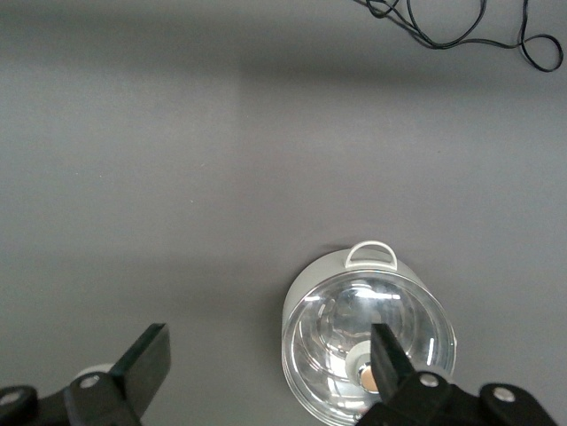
sensor-to-point at (357,324) distance ... 57.6 cm
sensor-to-point at (327,223) distance ... 58.1 cm
sensor-to-point at (99,28) distance ... 55.6 cm
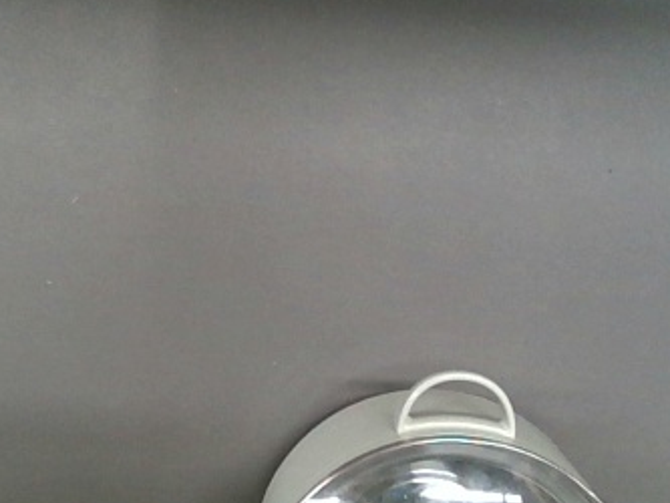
sensor-to-point at (558,67) distance ... 58.5 cm
sensor-to-point at (638,43) distance ... 58.8 cm
sensor-to-point at (632,399) distance ... 59.8 cm
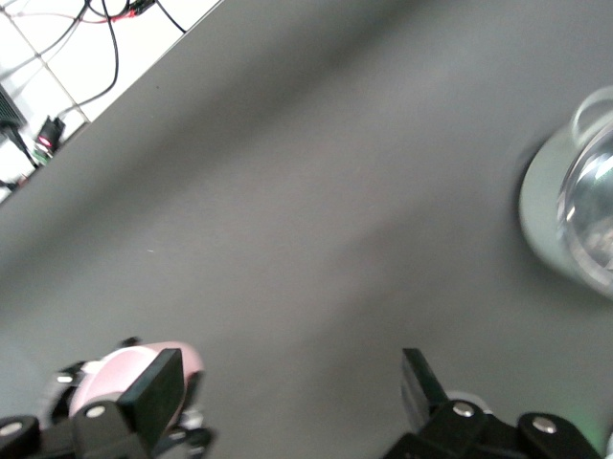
sensor-to-point at (397,194) distance ... 59.1 cm
sensor-to-point at (297,355) distance ... 66.5 cm
sensor-to-point at (433,188) distance ... 58.1 cm
